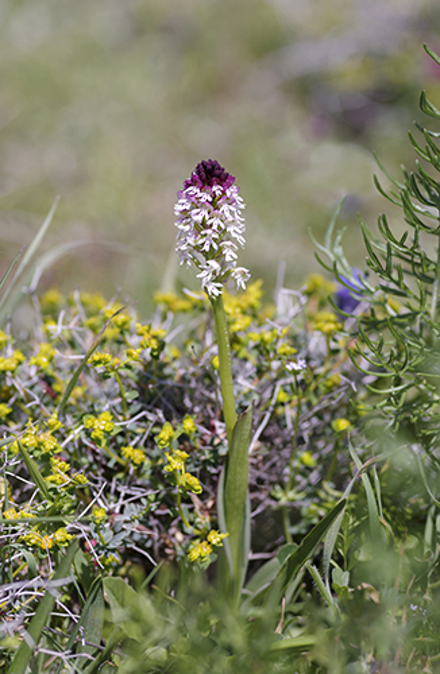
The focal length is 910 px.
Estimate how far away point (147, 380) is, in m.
0.327
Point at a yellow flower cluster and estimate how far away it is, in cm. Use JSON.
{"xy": [47, 539], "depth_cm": 26.5}
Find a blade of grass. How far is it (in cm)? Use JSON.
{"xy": [84, 363], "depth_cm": 28.4}
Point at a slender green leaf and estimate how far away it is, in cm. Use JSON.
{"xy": [238, 495], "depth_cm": 28.0}
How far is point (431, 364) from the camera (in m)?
0.295
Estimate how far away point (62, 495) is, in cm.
27.6
